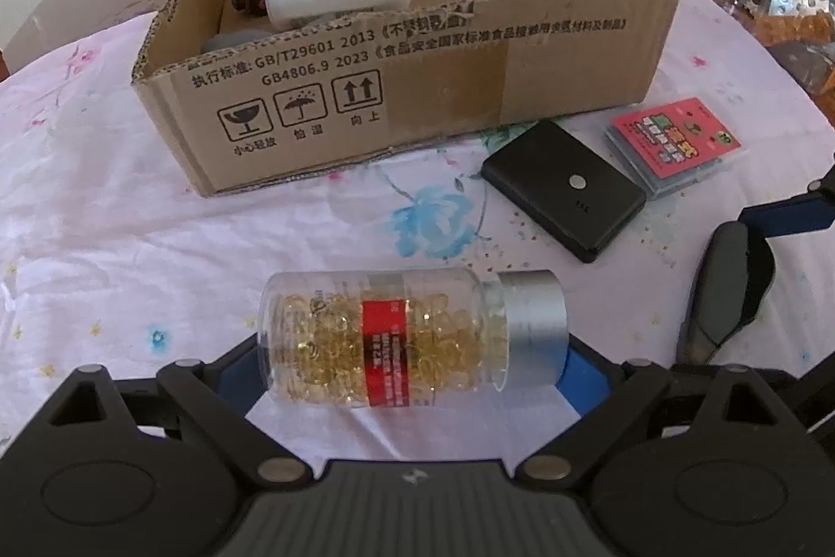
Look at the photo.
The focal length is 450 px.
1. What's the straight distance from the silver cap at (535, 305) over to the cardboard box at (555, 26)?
about 121 mm
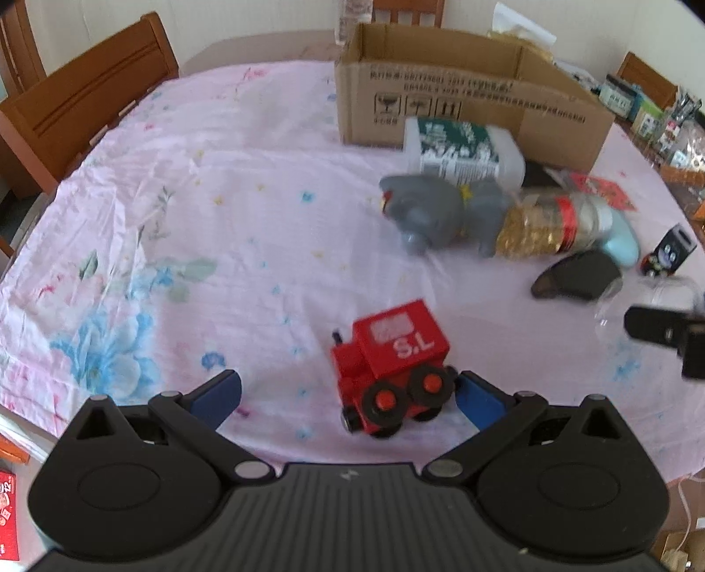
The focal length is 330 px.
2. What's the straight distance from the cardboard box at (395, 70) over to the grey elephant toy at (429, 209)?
about 122 mm
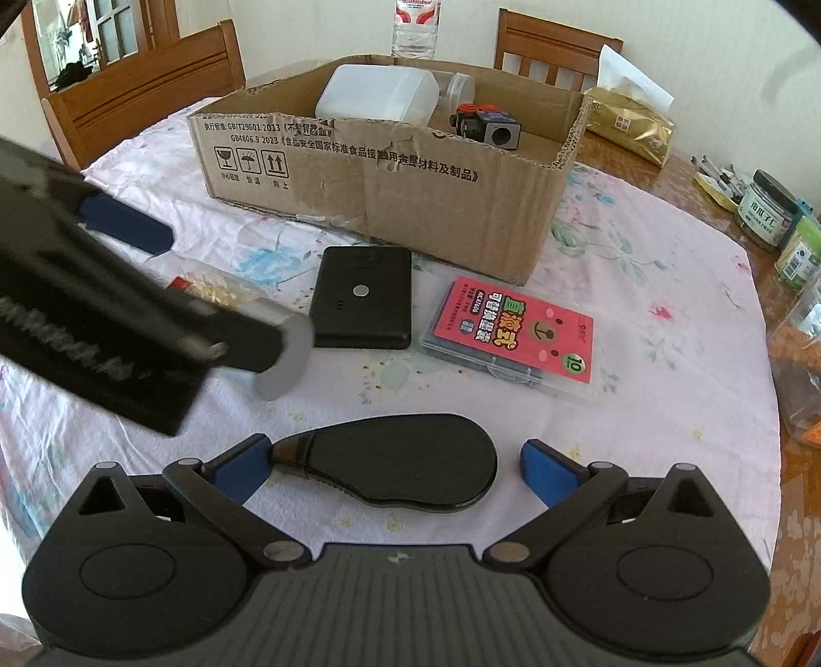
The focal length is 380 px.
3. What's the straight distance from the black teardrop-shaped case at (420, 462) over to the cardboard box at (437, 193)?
about 125 mm
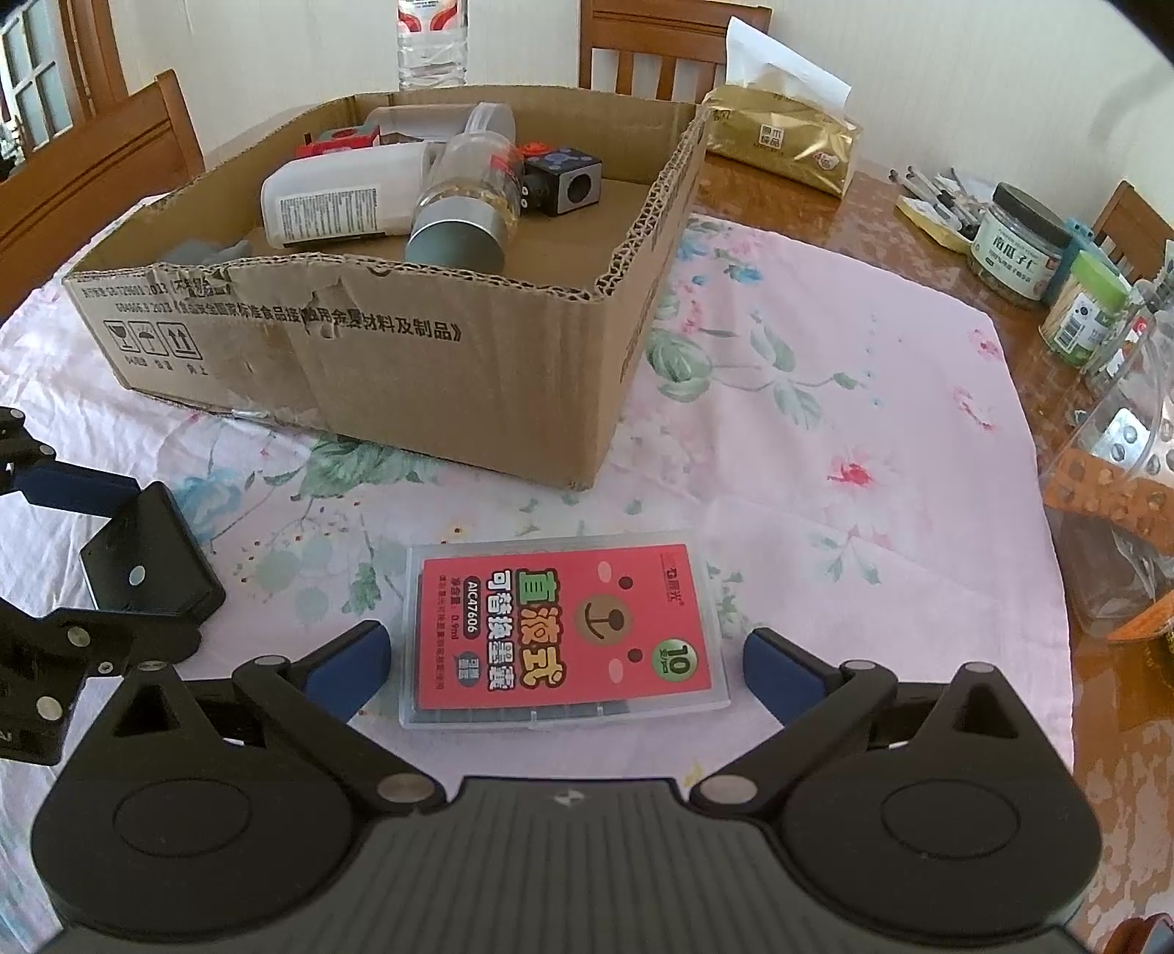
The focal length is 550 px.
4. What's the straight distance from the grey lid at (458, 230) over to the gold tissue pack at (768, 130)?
about 317 mm
